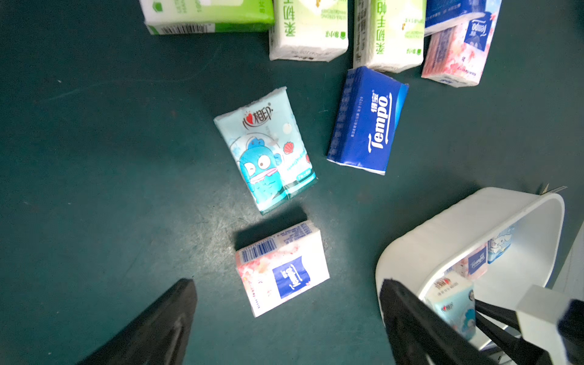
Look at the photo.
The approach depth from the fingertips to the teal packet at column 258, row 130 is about 71 millimetres.
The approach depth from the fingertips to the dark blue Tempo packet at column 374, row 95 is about 107 millimetres.
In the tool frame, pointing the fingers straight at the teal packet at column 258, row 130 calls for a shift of 20 millimetres left and 53 millimetres up.
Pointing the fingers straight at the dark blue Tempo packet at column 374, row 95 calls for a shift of 66 millimetres right and 69 millimetres up.
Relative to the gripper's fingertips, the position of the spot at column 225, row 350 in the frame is lower.
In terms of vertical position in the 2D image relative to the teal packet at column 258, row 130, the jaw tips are further down.
